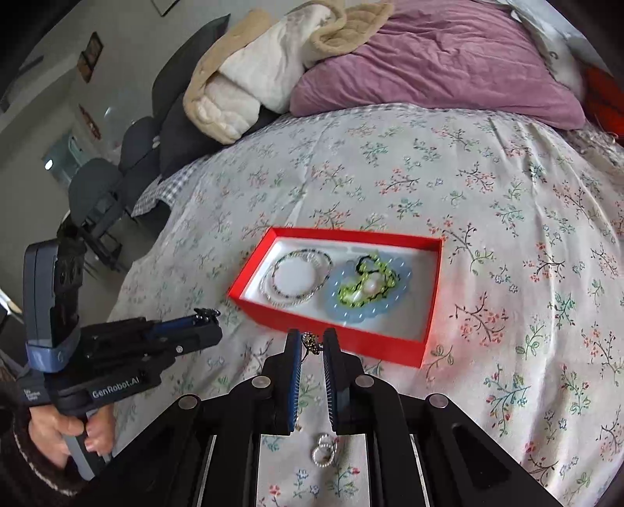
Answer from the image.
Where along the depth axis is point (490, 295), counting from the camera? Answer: ~17.8 cm.
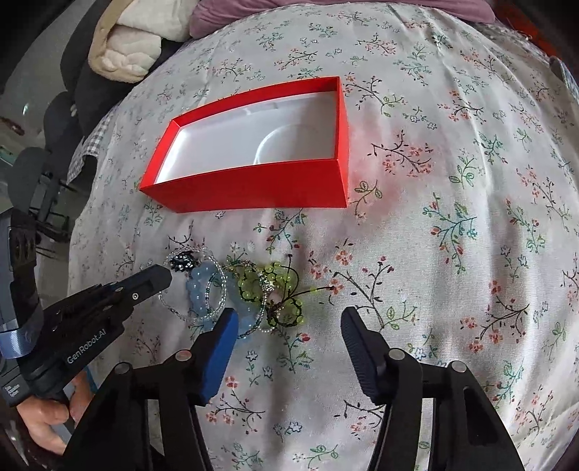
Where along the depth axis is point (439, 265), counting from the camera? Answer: ~12.5 cm.
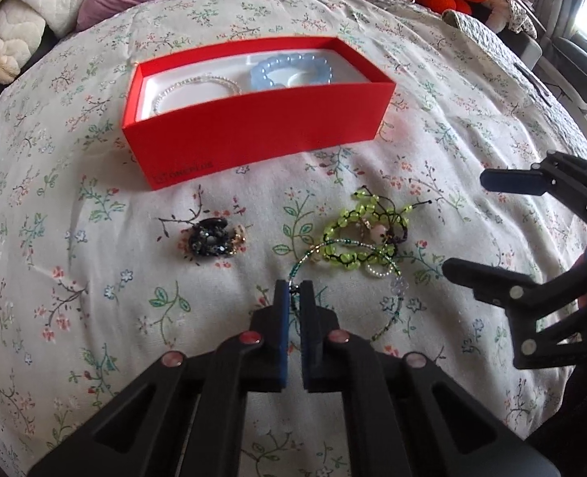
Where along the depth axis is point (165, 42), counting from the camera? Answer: ~21.6 cm.
